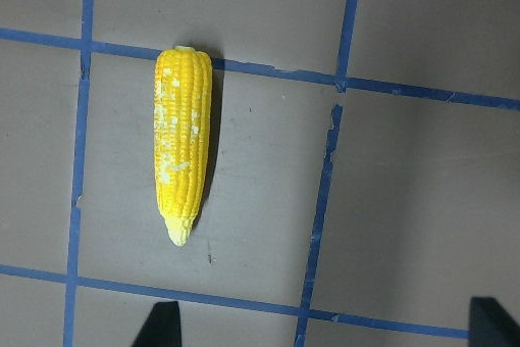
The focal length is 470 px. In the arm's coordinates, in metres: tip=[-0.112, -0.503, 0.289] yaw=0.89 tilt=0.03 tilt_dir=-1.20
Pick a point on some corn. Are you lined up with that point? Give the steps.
Corn: pixel (182, 145)
Where the gripper would land: (304, 157)
Gap right in the image ~ -0.105 m
Gap up in the image ~ 0.020 m
Image right, in the arm's axes = (cos(yaw), sin(yaw)) = (cos(0.89), sin(0.89)) = (0.629, 0.777)
Image up, in the arm's axes = (-sin(yaw), cos(yaw)) = (-0.777, 0.629)
Move = gap right * image right + gap up * image up = -0.105 * (0.629, 0.777) + 0.020 * (-0.777, 0.629) = (-0.082, -0.069) m
Target = tip + move = (-0.112, -0.503) + (-0.082, -0.069) = (-0.194, -0.572) m
Distance to move = sqrt((-0.082)**2 + (-0.069)**2) = 0.107 m
Lined up (within 0.02 m)? 0.107 >= 0.02, so no
